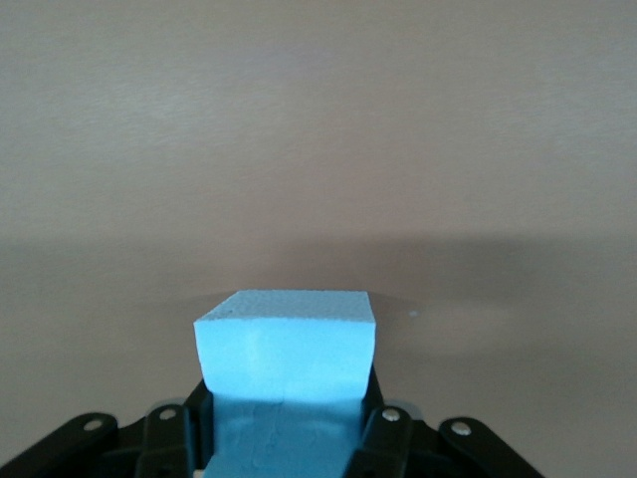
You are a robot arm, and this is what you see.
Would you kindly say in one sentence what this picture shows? The picture shows a black gripper with a light blue block between its fingers, against a plain greyish-beige surface.
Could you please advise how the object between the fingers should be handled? Grip gently by opposite sides.
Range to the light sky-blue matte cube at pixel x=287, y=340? The camera is 12.1 cm from the light sky-blue matte cube at pixel x=287, y=340.
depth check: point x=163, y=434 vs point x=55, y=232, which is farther I think point x=55, y=232.
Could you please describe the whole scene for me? A light blue block with a matte surface sits between two black gripper fingers at the bottom of the view. The fingers have visible metal screws or pins. Behind them is a plain, greyish-beige surface with soft shadows across it.
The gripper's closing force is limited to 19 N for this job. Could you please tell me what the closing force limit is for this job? The closing force limit is 19 N.
